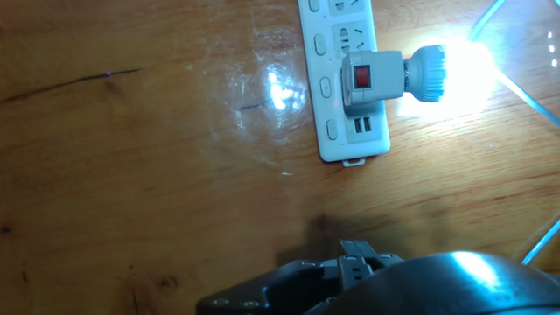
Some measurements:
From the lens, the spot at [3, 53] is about 42.6 cm away.
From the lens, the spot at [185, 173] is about 42.6 cm away.
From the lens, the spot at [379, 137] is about 39.1 cm away.
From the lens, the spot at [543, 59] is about 41.6 cm away.
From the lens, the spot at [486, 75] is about 41.8 cm away.
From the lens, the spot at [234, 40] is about 42.1 cm away.
